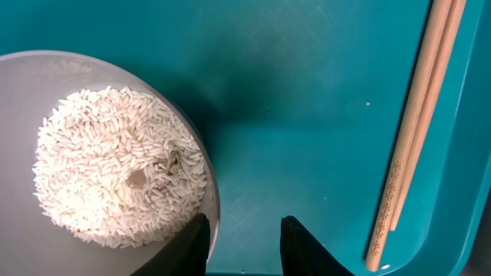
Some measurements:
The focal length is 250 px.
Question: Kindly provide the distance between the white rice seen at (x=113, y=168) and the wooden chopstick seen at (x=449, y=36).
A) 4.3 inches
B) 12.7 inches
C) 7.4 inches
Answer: C

